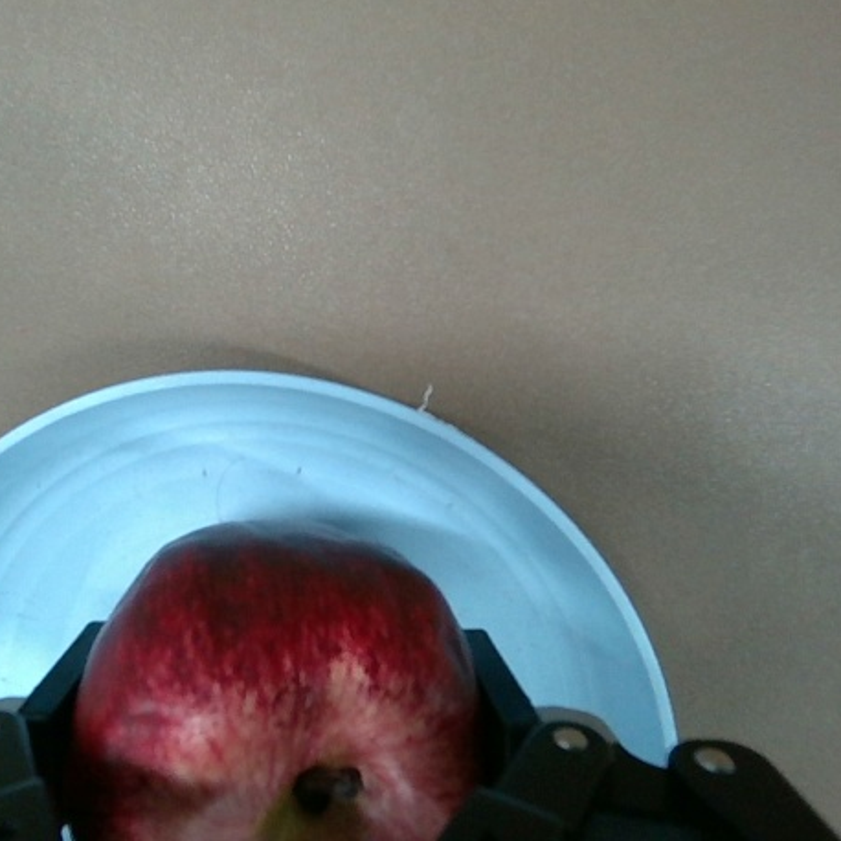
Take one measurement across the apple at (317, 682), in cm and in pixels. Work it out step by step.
Real span ≈ 6.3 cm
Edge pixels: (81, 682), (474, 682)
Span in the image = 474 - 81 = 393 px
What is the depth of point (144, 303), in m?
0.180
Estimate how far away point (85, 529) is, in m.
0.179
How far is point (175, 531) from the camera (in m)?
0.179
